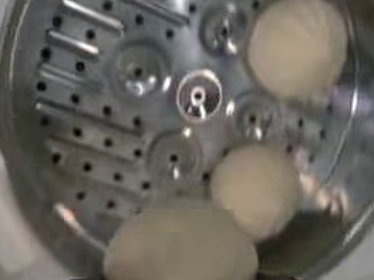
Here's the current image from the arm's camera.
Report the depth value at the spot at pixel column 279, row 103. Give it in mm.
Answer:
~396 millimetres.
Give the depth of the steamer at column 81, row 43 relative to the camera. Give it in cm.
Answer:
~33.9 centimetres.
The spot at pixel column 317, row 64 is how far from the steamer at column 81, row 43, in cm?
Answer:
~17.1 centimetres.
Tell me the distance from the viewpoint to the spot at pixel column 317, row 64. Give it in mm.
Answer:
~351 millimetres.
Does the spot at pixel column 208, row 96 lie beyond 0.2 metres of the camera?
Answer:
Yes.
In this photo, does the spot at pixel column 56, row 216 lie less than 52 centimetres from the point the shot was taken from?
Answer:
Yes.
